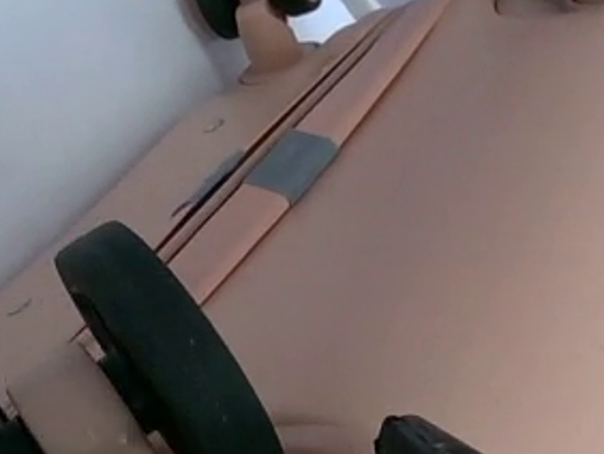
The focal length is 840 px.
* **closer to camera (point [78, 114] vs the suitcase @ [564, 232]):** suitcase @ [564, 232]
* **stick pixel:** no stick in this image
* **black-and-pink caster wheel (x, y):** [114, 416]
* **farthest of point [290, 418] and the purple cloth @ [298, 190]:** purple cloth not found
